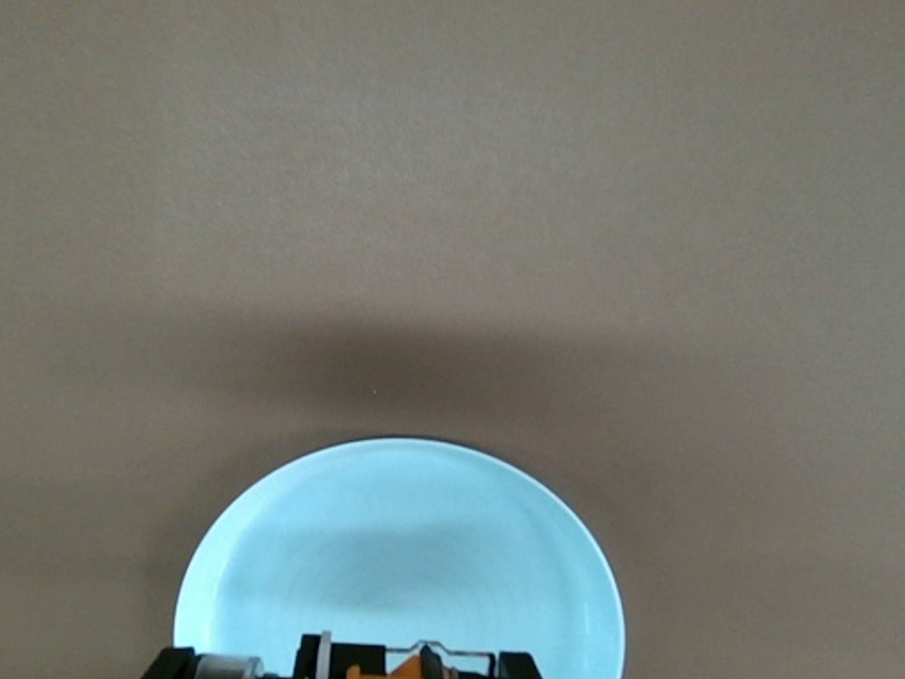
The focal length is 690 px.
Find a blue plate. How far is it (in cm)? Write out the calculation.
Position in the image: (376, 542)
Edges: (209, 531), (618, 602)
Size in the image = √((618 - 209)² + (602 - 531)²) = 415 px
True size ≈ 16.5 cm
Depth = focal length · true size / size in the image = 690 · 16.5 / 415 = 27.4 cm
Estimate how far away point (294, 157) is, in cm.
25.2
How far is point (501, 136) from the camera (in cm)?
24.9
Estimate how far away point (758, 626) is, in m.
0.294
